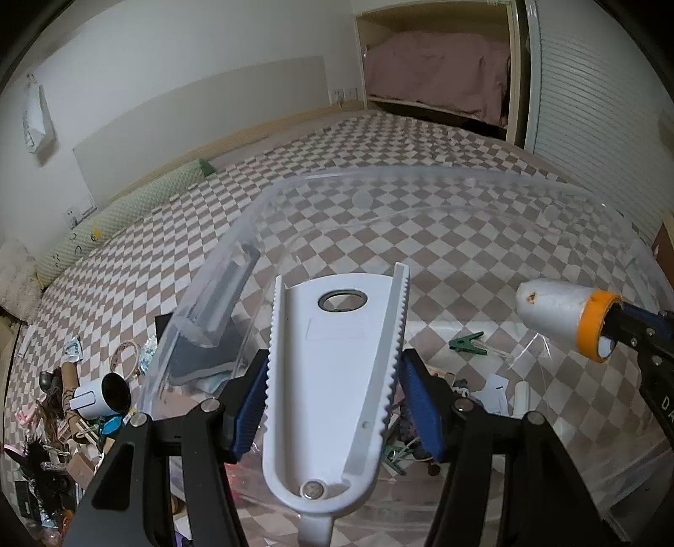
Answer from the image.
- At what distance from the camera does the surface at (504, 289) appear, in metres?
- 0.342 m.
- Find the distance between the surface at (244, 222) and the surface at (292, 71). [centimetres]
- 112.7 cm.
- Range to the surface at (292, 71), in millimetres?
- 840 mm.
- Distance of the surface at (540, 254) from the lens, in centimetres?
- 37.1 cm.
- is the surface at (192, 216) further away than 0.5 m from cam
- Yep.
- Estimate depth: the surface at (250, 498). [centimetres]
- 20.5 cm.
